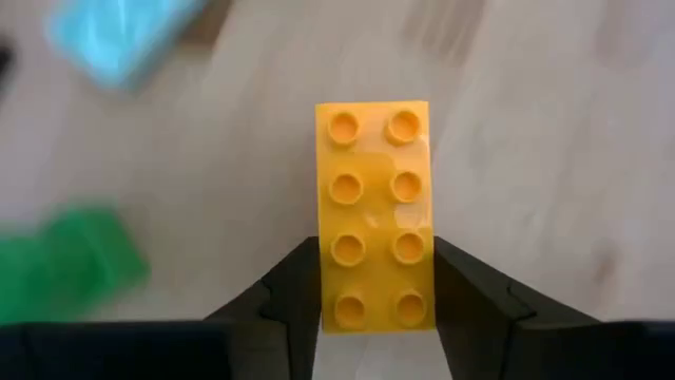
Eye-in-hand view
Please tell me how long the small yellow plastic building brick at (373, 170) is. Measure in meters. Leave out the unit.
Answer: 0.062
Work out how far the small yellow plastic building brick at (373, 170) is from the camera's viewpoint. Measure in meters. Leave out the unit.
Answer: 0.094
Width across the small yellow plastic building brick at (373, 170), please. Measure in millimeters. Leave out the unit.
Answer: 30
